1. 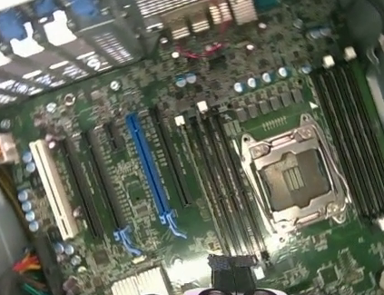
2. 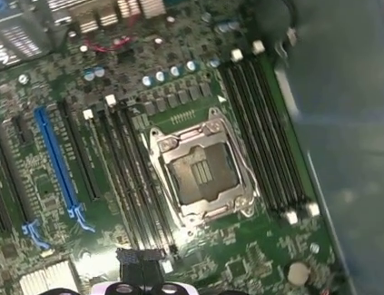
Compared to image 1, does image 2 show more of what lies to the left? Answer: no
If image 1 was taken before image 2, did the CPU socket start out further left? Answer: no
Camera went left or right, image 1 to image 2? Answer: right
